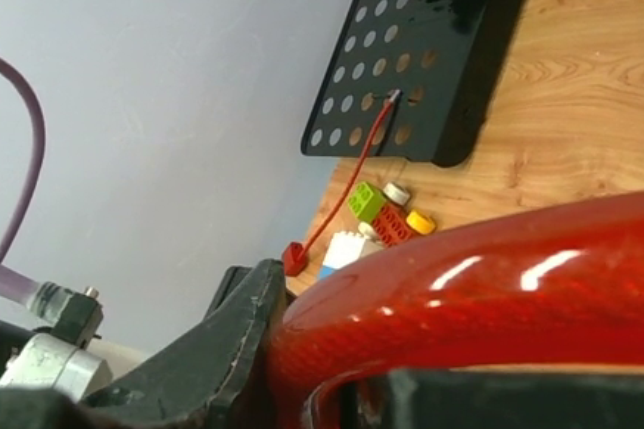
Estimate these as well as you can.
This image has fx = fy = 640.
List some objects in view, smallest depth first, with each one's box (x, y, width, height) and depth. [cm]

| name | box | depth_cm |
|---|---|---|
| red toy block | [371, 202, 46, 46] | 62.6 |
| green toy block | [348, 183, 38, 41] | 64.7 |

